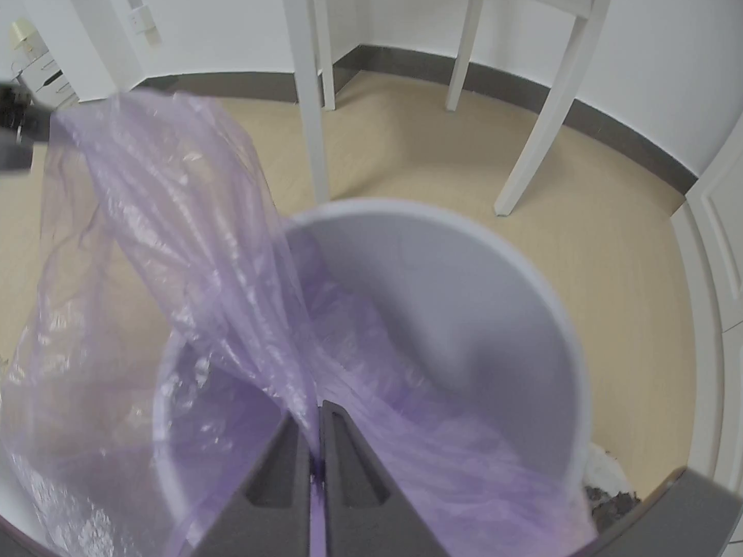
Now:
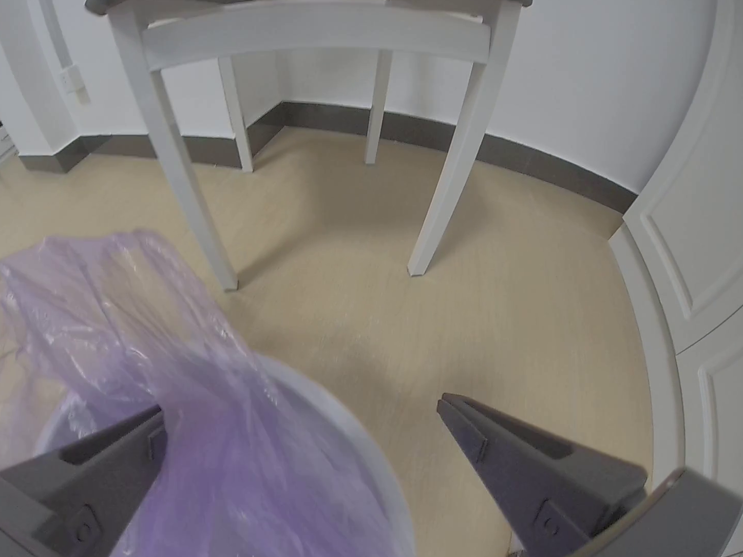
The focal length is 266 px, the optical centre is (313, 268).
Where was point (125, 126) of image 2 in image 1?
[196, 66]
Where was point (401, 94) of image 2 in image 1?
[484, 47]
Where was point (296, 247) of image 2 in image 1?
[387, 178]
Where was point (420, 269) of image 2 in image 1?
[506, 210]
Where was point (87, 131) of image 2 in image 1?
[154, 73]
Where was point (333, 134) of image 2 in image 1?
[411, 81]
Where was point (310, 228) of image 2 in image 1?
[399, 162]
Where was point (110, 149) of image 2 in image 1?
[181, 88]
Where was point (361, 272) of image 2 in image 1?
[451, 206]
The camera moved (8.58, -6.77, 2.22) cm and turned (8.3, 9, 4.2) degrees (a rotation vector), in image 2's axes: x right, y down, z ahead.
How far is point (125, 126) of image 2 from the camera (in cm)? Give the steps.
Same point in image 1: (196, 66)
Lens distortion: too large to triangulate
Depth by eye ≈ 68.8 cm
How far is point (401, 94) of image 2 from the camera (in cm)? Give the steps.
Same point in image 1: (484, 47)
Lens distortion: too large to triangulate
Depth by eye ≈ 65.3 cm
